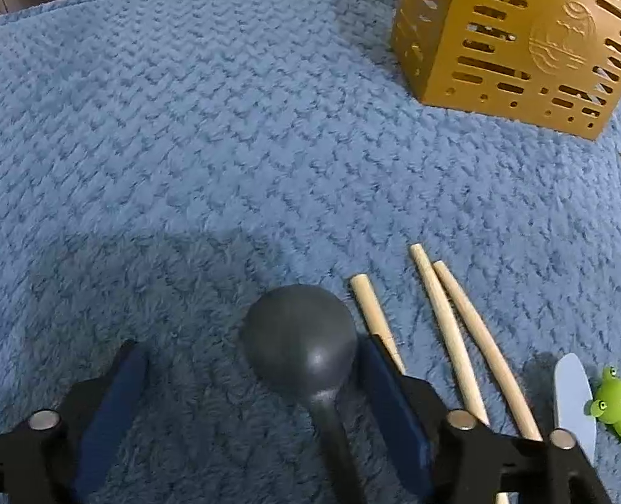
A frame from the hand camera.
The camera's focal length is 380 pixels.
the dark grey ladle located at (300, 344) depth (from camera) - 107 millimetres.
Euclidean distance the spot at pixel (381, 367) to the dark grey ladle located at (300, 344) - 24 millimetres.
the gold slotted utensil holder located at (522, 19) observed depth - 145 millimetres.
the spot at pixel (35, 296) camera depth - 118 millimetres.
